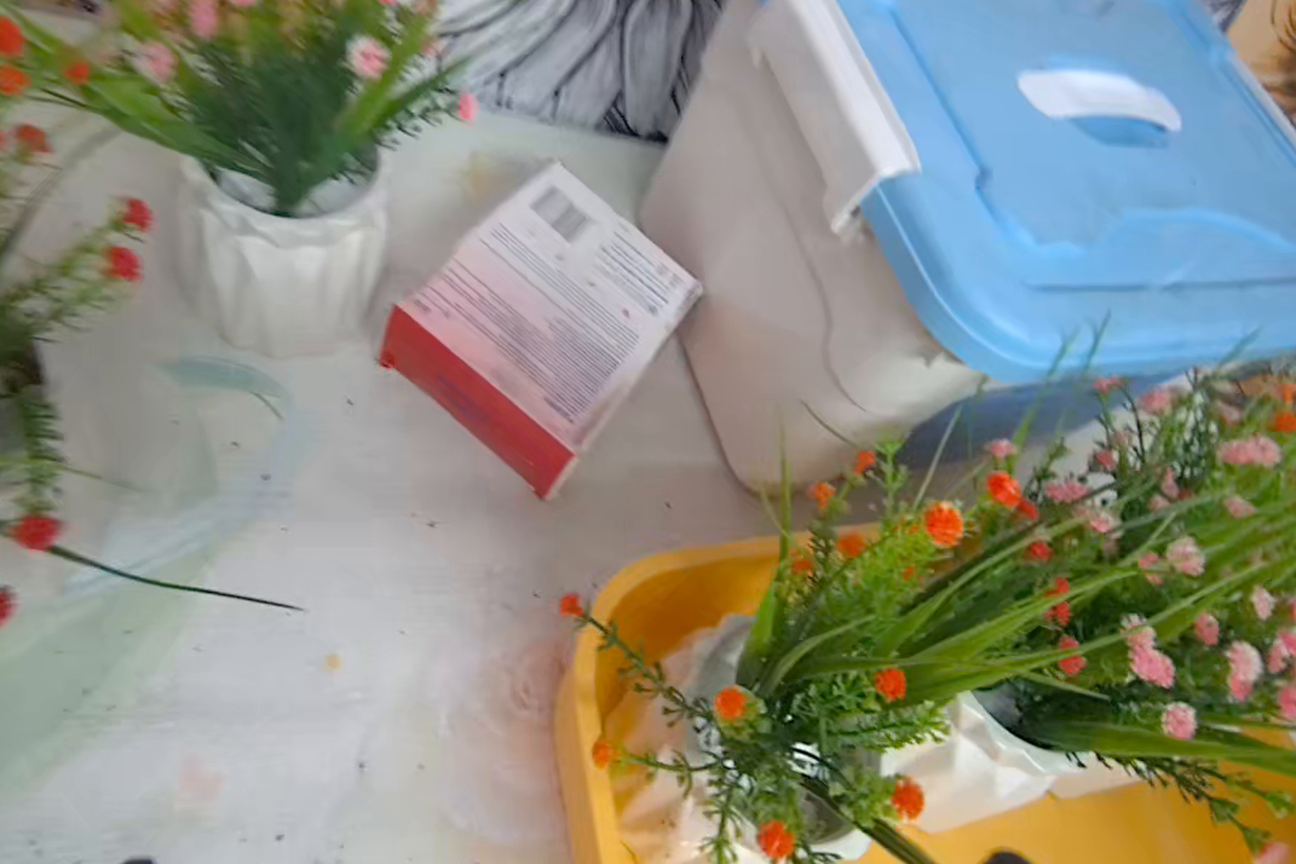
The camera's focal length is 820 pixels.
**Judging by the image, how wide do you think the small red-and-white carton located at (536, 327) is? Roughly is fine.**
10 cm.

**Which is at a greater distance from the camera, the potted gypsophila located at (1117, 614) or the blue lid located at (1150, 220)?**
The blue lid.

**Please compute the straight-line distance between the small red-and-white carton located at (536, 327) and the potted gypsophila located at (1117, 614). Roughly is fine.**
25 cm.

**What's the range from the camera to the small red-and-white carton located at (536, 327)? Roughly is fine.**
38 cm.

